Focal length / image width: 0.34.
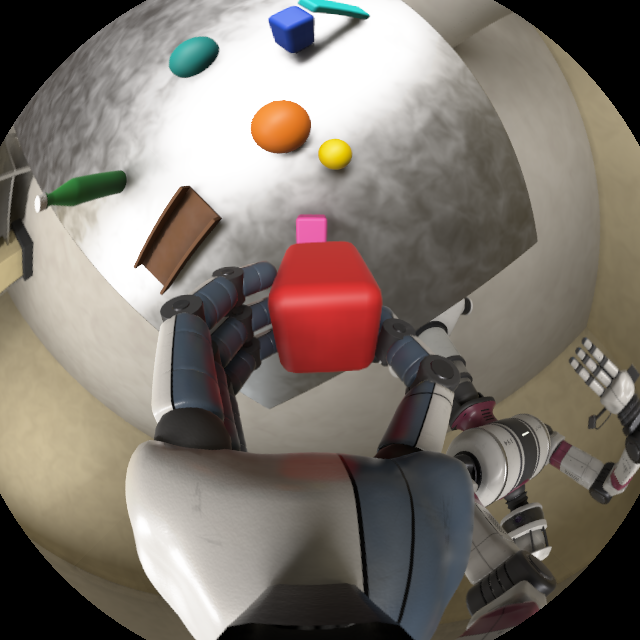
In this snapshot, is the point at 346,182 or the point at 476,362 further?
the point at 476,362

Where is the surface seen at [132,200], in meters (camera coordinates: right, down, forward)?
(-0.402, -0.256, 0.297)

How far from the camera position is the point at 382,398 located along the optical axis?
2112mm

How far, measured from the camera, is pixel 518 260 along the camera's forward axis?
4.054 ft

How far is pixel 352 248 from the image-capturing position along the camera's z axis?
14.1 centimetres

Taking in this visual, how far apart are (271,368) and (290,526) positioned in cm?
58.0

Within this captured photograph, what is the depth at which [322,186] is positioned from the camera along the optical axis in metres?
0.329

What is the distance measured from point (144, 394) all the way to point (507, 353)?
14.904 ft

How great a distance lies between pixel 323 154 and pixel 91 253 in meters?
0.636

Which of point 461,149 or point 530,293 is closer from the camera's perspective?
point 461,149

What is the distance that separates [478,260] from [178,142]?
2.221 feet

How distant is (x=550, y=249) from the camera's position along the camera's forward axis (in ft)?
3.737

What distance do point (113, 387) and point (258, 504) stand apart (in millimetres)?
3852

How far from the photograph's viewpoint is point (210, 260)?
0.397 metres

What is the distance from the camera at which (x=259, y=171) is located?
0.307m

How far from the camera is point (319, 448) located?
283.3cm

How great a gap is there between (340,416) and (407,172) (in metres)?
2.387

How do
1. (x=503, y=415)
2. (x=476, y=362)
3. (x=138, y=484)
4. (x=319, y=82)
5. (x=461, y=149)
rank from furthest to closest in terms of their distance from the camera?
(x=503, y=415) > (x=476, y=362) > (x=461, y=149) > (x=319, y=82) > (x=138, y=484)

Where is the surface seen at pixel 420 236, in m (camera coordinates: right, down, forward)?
(0.198, -0.165, 0.380)

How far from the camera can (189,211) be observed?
1.077 ft

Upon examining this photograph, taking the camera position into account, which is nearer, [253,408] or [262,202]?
[262,202]

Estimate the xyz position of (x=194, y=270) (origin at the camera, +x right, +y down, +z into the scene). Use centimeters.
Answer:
(-26.7, -10.5, 40.7)

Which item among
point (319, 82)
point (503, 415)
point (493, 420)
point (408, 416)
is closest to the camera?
point (408, 416)
